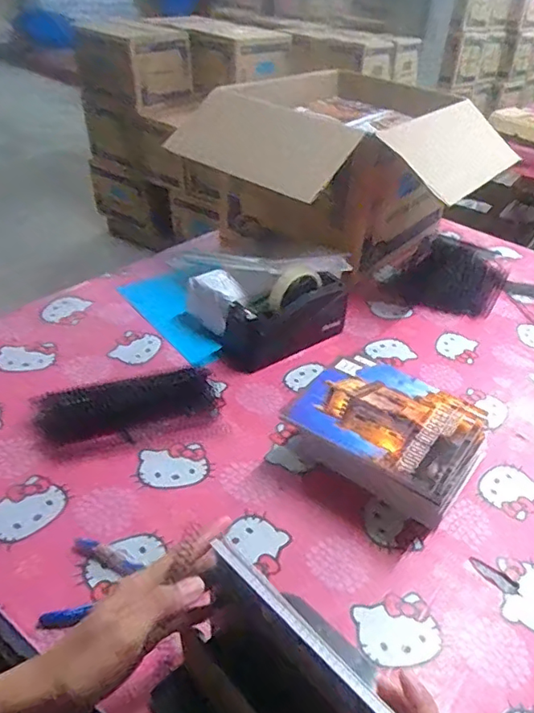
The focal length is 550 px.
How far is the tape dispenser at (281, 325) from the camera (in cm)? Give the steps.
Edges: (222, 348), (348, 294)
Physical span ≈ 21.3 cm
Span in pixels = sqrt((348 - 222)^2 + (348 - 294)^2) = 137 px
Distance = focal length * physical span / span in pixels = 550 * 21.3 / 137 = 85.5 cm
